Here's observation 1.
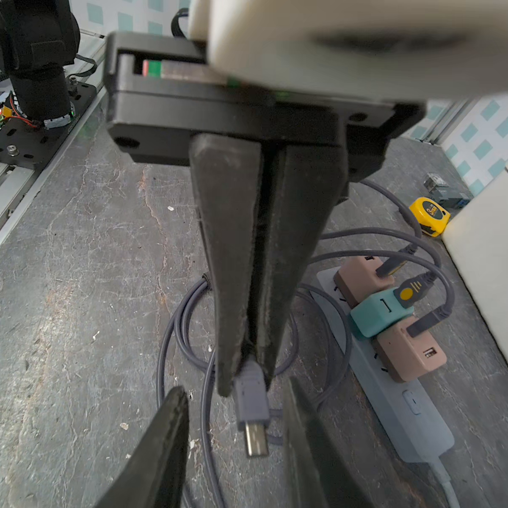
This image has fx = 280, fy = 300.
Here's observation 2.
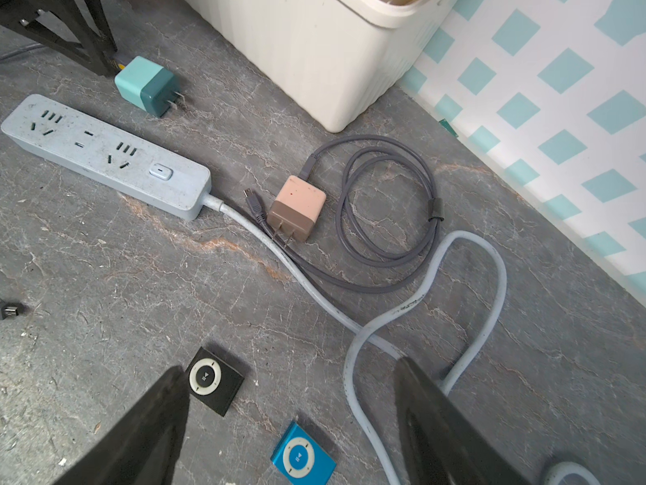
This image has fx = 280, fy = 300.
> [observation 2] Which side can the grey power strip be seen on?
left
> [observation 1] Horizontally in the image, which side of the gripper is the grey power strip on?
right
